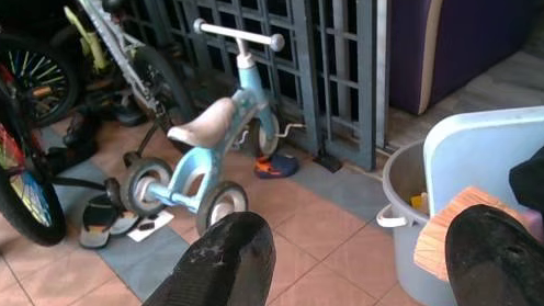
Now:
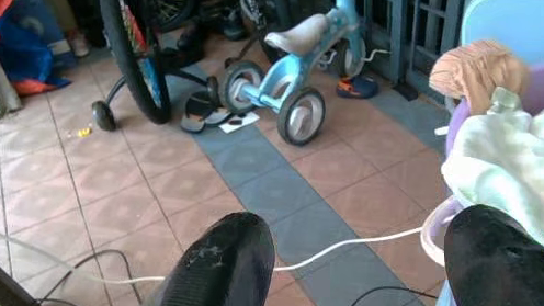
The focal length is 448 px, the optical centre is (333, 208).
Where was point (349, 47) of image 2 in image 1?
[261, 125]
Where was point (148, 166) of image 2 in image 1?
[44, 301]
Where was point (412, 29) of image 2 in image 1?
[325, 100]
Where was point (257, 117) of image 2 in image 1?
[171, 217]
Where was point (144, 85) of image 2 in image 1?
[23, 206]
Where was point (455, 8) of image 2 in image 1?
[368, 79]
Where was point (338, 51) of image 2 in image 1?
[249, 130]
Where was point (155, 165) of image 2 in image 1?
[53, 298]
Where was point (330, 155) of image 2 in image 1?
hidden
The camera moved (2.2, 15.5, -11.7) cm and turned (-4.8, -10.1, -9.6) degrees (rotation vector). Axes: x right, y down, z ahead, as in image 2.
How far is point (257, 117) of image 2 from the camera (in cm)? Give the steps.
In image 1: (171, 217)
Lens distortion: small
Corrected for the turn = (171, 217) rotated by (4.8, 10.1, 9.6) degrees = (259, 160)
Parallax in y = 160 − 117 = 43 px
Pixels from centre = 160 − 208 = -48 px
Depth = (focal length × move down − pixels from centre × move ahead) ÷ parallax = (448 × 15.5 − (-48) × (-11.7)) ÷ 43 = (6944 − 561.6) ÷ 43 = 6382.4 ÷ 43 = 148.4 cm
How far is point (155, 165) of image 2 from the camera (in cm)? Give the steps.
In image 1: (53, 298)
Lens distortion: small
Corrected for the turn = (53, 298) rotated by (4.8, 10.1, 9.6) degrees = (148, 217)
Parallax in y = 217 − 165 = 52 px
Pixels from centre = 217 − 208 = 9 px
Depth = (focal length × move down − pixels from centre × move ahead) ÷ parallax = (448 × 15.5 − 9 × (-11.7)) ÷ 52 = (6944 − (-105.3)) ÷ 52 = 7049.3 ÷ 52 = 135.6 cm
